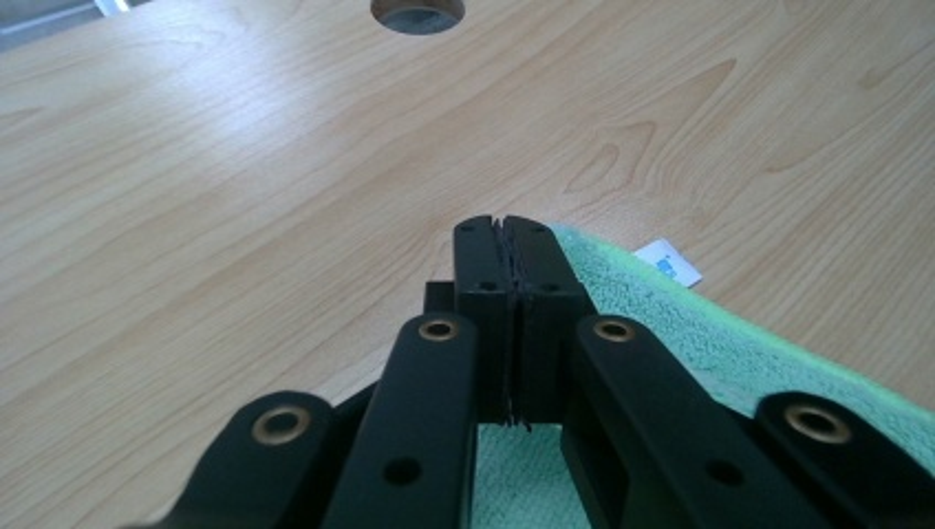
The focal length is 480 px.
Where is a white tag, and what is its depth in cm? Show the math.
Position in the image: (660, 254)
Edges: (647, 246), (700, 278)
Size in pixels = √((700 − 647)² + (278 − 246)²) = 62 px
Actual size ≈ 2.2 cm
Depth = focal length × actual size ÷ size in pixels = 480 × 2.2 ÷ 62 = 17.0 cm
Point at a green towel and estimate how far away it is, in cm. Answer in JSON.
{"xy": [631, 285], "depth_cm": 16.0}
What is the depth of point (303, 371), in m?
0.148
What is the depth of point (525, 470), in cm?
12.2
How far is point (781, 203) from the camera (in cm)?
19.4
